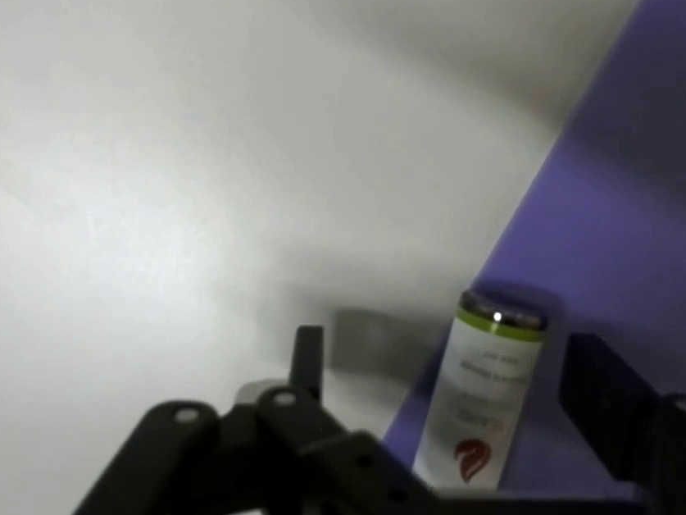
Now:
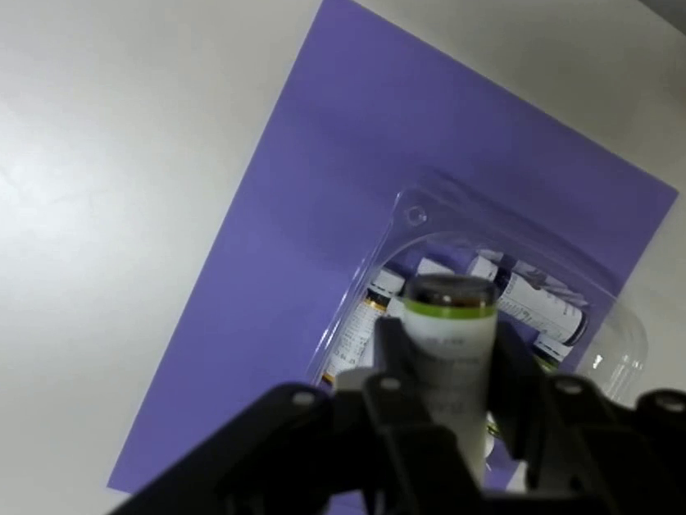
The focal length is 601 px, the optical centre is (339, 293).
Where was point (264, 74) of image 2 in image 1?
[494, 145]
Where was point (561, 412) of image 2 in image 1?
on the gripper
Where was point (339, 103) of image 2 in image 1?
[644, 204]
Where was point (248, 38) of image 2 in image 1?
[469, 76]
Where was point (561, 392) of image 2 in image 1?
on the gripper
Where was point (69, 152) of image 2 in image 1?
[118, 286]
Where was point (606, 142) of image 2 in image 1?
out of view
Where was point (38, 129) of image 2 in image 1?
[66, 245]
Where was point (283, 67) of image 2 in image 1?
[534, 132]
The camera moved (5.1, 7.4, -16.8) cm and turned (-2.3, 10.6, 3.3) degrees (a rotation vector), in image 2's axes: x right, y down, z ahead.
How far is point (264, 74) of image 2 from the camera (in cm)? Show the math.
Match in image 1: (494, 145)
Lens distortion: small
Without the rotation = (494, 145) rotated by (2.3, -10.6, -3.3) degrees = (371, 118)
Shift in x = 371 - 264 = 107 px
Pixels from centre = 371 - 339 = 32 px
Depth = (focal length × move right - pixels from centre × move ahead) / shift = (601 × 5.1 - 32 × (-16.8)) / 107 = (3065.1 - (-537.6)) / 107 = 3602.7 / 107 = 33.7 cm
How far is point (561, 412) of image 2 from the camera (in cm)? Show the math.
Match in image 1: it moves with the camera, so can't triangulate
Depth by eye ≈ 11.7 cm
